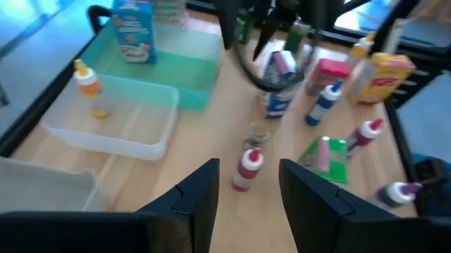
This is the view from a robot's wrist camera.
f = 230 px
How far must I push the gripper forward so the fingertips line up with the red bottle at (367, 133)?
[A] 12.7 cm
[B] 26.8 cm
[B] 26.8 cm

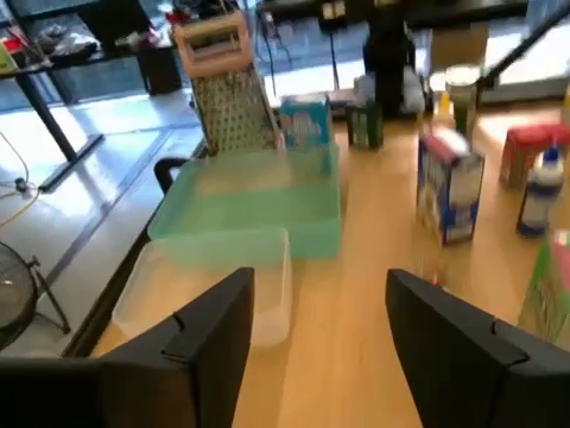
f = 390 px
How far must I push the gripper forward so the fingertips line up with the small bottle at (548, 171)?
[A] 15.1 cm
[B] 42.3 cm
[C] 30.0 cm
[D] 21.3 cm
[C] 30.0 cm

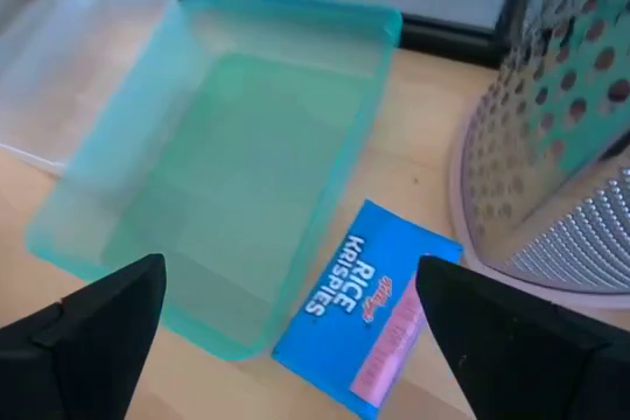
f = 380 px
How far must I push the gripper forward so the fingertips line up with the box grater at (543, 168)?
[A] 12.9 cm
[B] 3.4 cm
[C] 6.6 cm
[C] 6.6 cm

